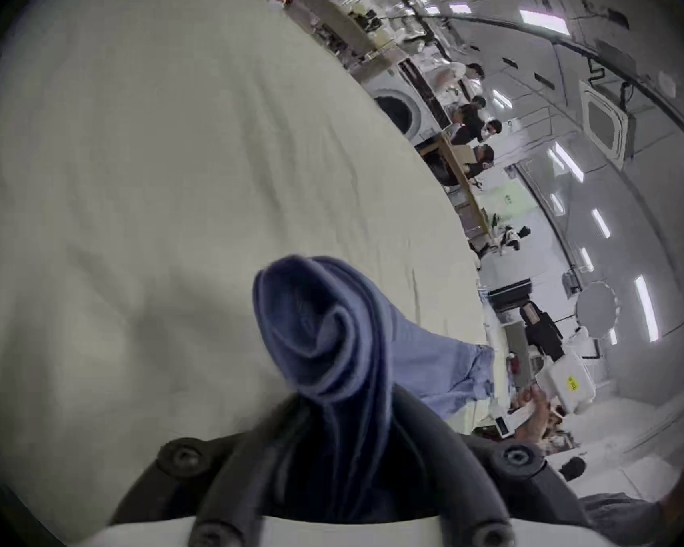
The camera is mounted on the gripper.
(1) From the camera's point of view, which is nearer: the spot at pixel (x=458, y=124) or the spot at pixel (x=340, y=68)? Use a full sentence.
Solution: Of the two, the spot at pixel (x=458, y=124) and the spot at pixel (x=340, y=68), the one nearest the camera is the spot at pixel (x=340, y=68).
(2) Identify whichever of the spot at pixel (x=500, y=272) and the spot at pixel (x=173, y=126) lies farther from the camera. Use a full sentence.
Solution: For the spot at pixel (x=500, y=272) versus the spot at pixel (x=173, y=126), the deeper object is the spot at pixel (x=500, y=272).
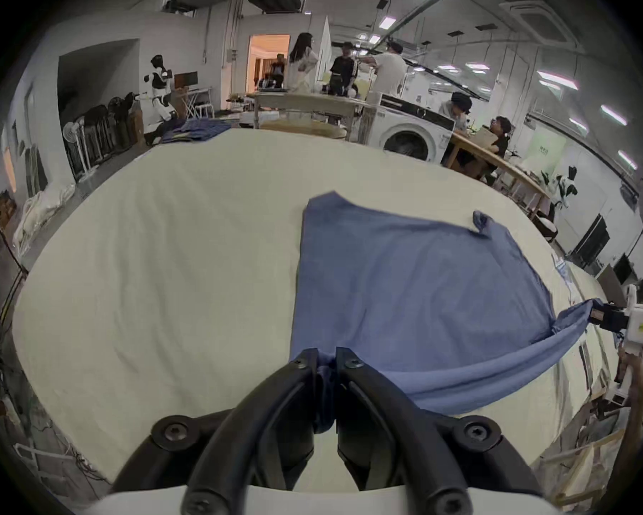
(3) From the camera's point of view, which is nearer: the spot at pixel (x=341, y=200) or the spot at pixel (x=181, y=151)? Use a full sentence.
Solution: Of the two, the spot at pixel (x=341, y=200) and the spot at pixel (x=181, y=151), the one nearest the camera is the spot at pixel (x=341, y=200).
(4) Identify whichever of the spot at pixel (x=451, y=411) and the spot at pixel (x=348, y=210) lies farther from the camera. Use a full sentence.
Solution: For the spot at pixel (x=451, y=411) versus the spot at pixel (x=348, y=210), the deeper object is the spot at pixel (x=348, y=210).
